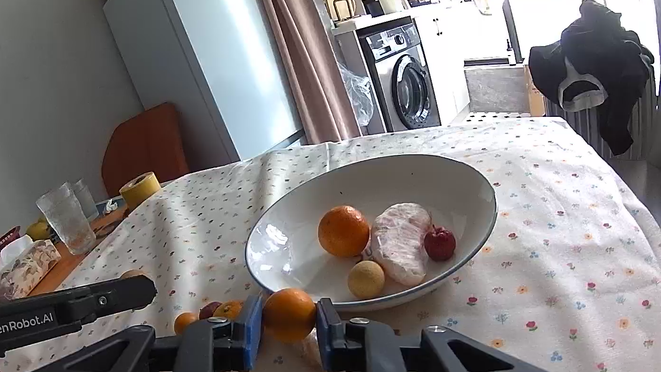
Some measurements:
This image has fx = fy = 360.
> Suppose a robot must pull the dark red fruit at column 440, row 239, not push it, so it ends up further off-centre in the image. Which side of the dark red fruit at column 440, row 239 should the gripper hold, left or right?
Right
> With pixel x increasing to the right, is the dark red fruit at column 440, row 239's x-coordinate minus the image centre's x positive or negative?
Positive
